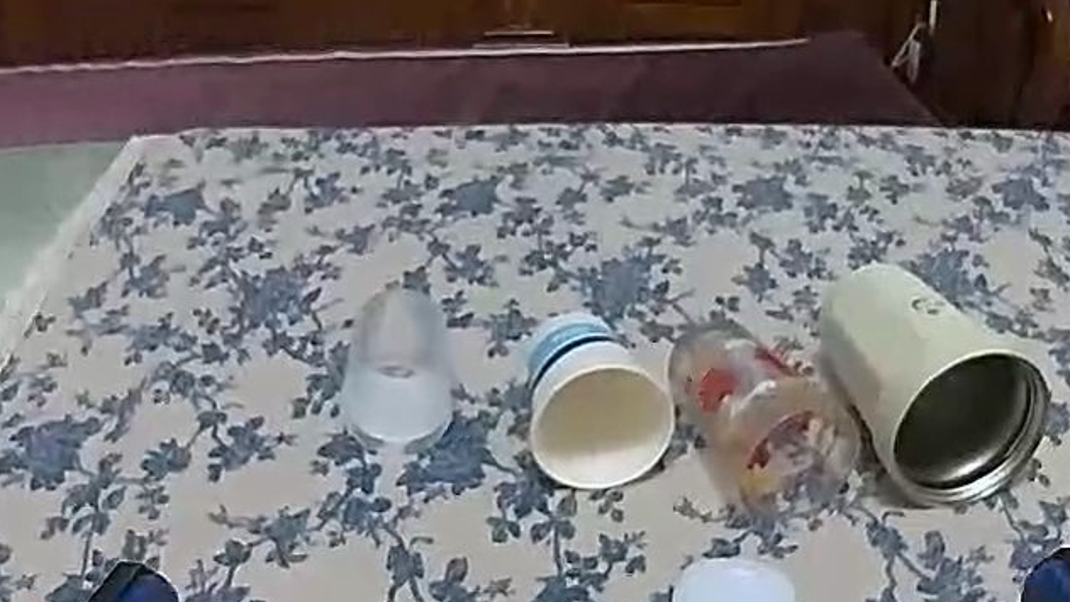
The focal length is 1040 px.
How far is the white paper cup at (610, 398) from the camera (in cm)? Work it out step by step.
Physical size: about 6.8 cm
Edge pixels: (531, 403), (668, 396)
Apparent size = sqrt((668 - 531)^2 + (403 - 396)^2) = 137 px
Distance = focal length * physical size / apparent size = 1040 * 6.8 / 137 = 51.6 cm
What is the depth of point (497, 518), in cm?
49.9
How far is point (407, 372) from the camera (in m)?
0.536
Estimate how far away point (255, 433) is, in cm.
54.8
